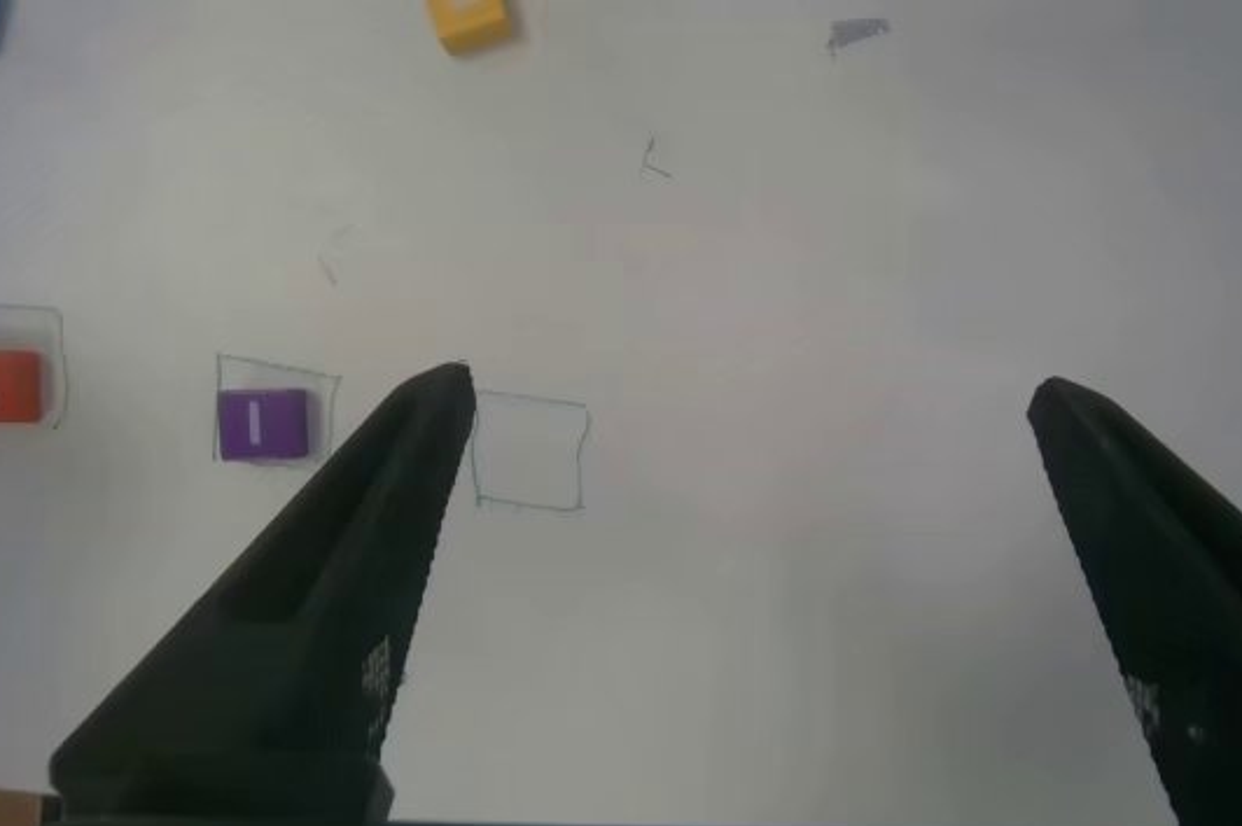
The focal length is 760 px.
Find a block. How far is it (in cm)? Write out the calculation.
Location: (264, 416)
Endpoints: (220, 424), (306, 424)
Size in the image = 306 - 220 = 86 px
Physical size ≈ 3.4 cm
Depth = focal length · physical size / size in the image = 760 · 3.4 / 86 = 30.0 cm
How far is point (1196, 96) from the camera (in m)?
0.34
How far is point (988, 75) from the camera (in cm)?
33.6
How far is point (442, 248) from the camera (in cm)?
32.7
